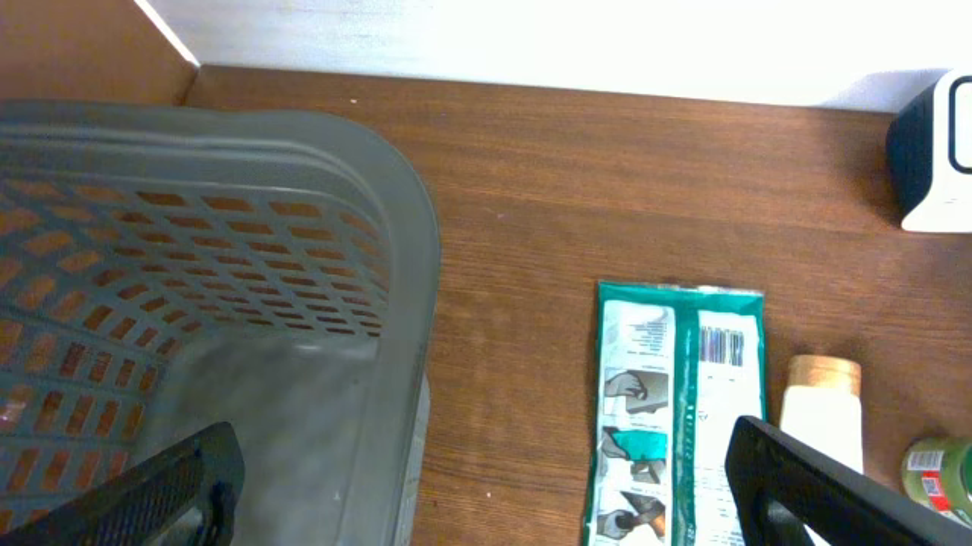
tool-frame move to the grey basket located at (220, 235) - 14.8 cm to the left, 2.8 cm down, 18.3 cm forward.
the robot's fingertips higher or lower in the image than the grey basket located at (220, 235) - Lower.
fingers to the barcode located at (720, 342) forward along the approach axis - 27.9 cm.
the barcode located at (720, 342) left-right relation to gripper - Right.
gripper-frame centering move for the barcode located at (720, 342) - 19.8 cm to the right, 16.3 cm down.
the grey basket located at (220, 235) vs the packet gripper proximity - The grey basket.
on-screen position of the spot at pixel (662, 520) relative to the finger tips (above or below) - Below.
